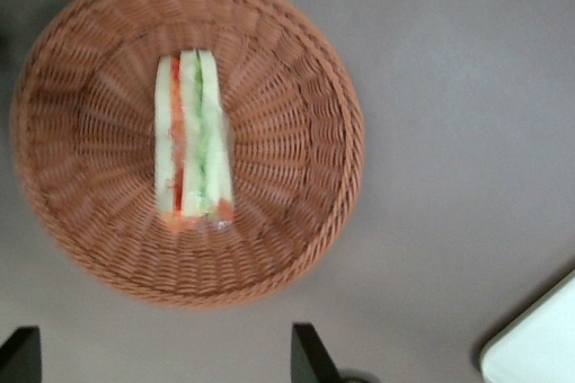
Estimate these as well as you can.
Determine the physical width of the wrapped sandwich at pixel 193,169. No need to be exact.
5 centimeters.
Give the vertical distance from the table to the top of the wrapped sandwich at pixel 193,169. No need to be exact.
13 centimeters.
